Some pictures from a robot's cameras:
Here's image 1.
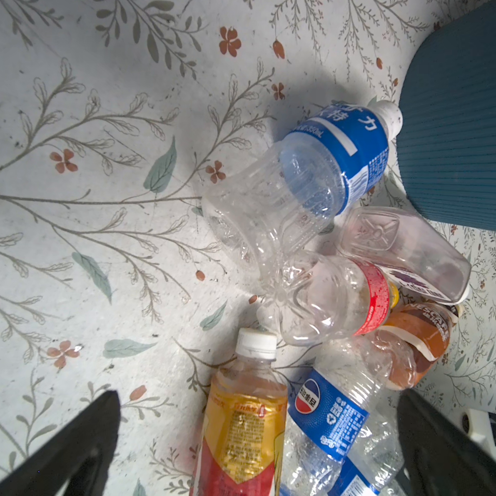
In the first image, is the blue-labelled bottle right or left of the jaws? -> right
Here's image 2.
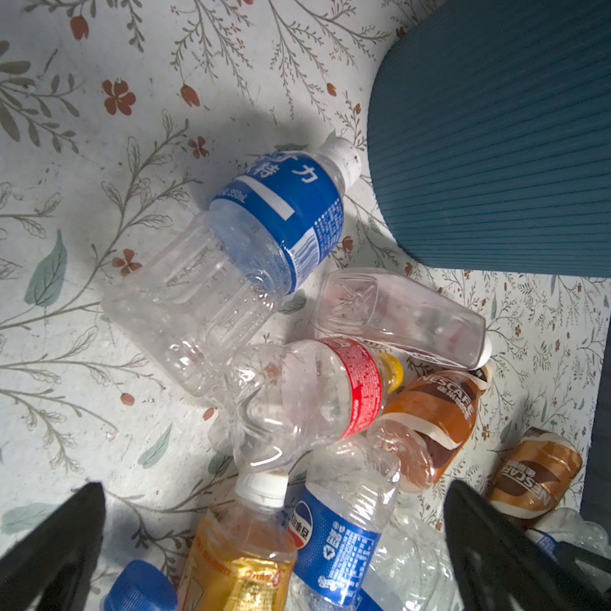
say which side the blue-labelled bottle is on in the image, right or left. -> left
